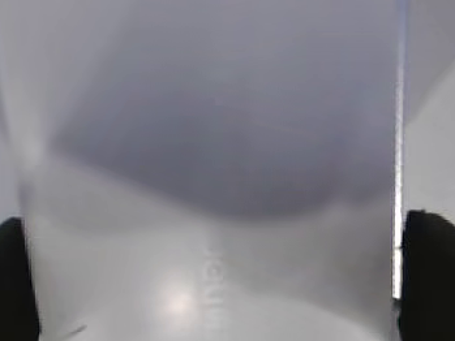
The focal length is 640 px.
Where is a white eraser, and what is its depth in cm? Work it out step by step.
Pixel: (198, 132)
Edges: (19, 167), (393, 154)
Apparent size = √((393 − 19)² + (167 − 154)²) = 374 px
Physical size ≈ 6.1 cm
Distance from the camera = focal length × physical size / apparent size = 640 × 6.1 / 374 = 10.4 cm
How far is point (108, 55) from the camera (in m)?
0.099
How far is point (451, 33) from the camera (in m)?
0.147
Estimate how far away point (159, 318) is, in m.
0.112
